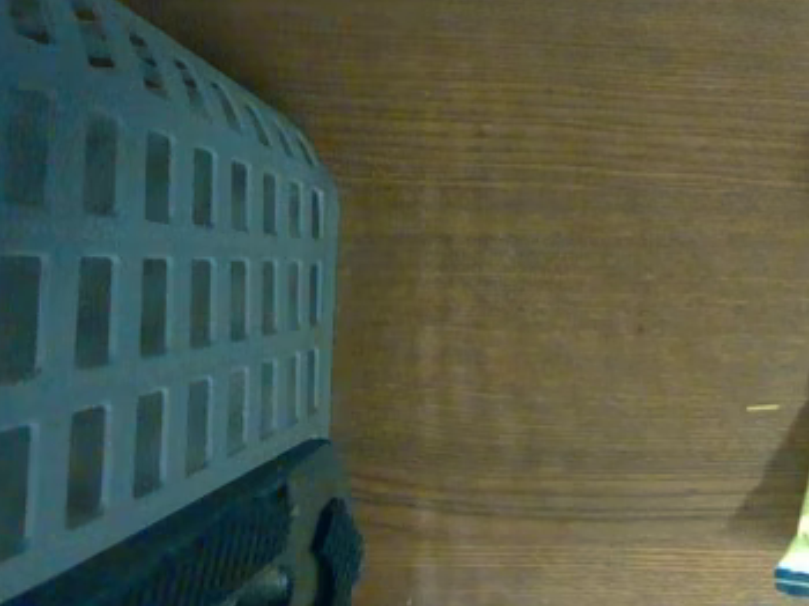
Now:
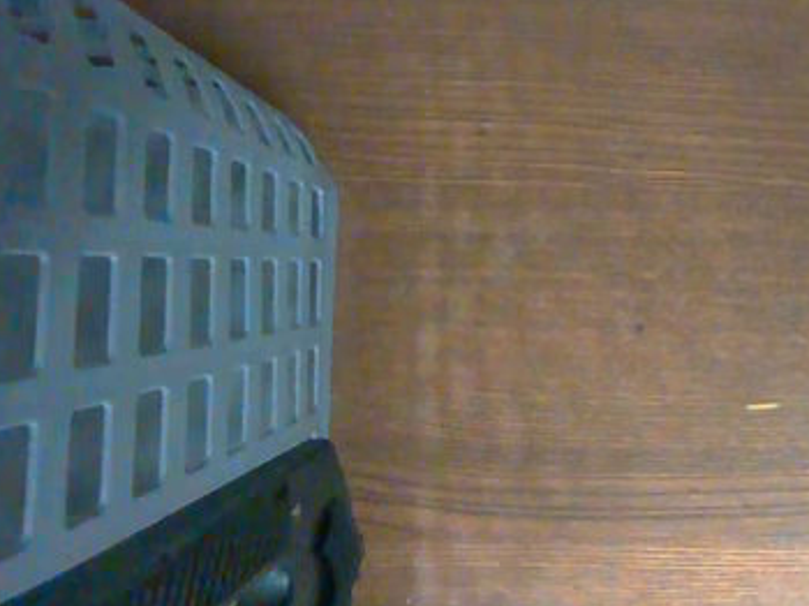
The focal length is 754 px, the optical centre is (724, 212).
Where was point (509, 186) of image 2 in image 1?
[510, 187]
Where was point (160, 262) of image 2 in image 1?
[161, 263]
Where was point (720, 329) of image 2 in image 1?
[720, 331]
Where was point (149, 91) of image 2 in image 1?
[148, 92]
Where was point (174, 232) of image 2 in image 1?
[174, 233]
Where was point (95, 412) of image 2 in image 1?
[96, 413]
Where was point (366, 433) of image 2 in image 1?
[366, 434]
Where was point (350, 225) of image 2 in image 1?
[350, 226]
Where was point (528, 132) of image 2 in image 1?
[528, 134]
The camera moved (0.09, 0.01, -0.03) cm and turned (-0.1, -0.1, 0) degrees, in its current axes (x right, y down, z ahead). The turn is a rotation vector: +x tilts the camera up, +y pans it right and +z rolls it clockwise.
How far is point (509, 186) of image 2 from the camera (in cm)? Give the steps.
Same point in image 1: (510, 187)
Lens distortion: small
Corrected for the turn = (510, 187) rotated by (0.1, 0.1, 0) degrees = (511, 186)
Shift in x = 511 - 509 = 2 px, too small to triangulate
Depth by eye ~ 37.7 cm
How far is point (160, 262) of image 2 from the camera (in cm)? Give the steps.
Same point in image 1: (161, 263)
Lens distortion: too large to triangulate
Depth by eye ~ 20.3 cm
